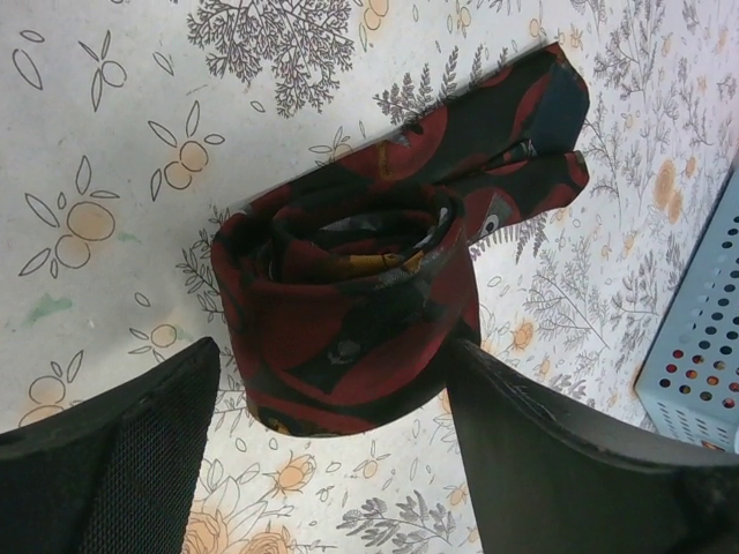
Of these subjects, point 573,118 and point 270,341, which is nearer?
point 270,341

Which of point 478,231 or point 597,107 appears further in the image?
point 597,107

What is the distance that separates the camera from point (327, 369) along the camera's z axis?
14.3 centimetres

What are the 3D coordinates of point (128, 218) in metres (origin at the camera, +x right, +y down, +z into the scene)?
(-0.072, -0.017, 0.144)

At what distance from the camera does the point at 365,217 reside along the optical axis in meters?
0.179

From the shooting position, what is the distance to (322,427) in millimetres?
155

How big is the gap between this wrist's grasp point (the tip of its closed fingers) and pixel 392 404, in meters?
0.030

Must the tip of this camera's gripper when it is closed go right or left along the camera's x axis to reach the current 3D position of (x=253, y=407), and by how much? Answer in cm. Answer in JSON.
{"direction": "left", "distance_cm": 2.7}

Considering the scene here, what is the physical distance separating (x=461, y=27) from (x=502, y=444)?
0.623 ft

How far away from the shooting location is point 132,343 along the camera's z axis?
15.2cm

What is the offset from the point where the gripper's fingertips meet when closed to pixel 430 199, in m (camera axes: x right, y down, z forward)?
(0.032, -0.047, 0.024)

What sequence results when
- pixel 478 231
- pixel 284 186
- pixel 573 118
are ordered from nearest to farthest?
pixel 284 186, pixel 478 231, pixel 573 118

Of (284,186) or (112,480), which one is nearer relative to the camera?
(112,480)

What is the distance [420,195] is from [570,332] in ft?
0.771

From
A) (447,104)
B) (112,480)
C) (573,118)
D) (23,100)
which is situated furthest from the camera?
(573,118)

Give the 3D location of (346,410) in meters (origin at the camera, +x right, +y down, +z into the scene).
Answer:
(-0.007, 0.041, 0.153)

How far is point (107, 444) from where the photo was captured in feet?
0.239

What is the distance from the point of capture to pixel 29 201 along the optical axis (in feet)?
0.411

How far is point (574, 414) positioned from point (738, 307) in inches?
18.48

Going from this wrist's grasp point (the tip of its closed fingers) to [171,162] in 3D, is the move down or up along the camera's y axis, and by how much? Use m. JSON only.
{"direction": "up", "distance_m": 0.055}

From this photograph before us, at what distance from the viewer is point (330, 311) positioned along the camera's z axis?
132 millimetres

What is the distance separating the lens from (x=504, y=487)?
0.098 m

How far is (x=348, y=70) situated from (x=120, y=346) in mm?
126

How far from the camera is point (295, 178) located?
180 millimetres

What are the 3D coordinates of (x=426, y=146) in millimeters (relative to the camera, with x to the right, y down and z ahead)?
(23, -55, 211)

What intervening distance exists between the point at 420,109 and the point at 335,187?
0.064m

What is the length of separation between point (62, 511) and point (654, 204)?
0.453m
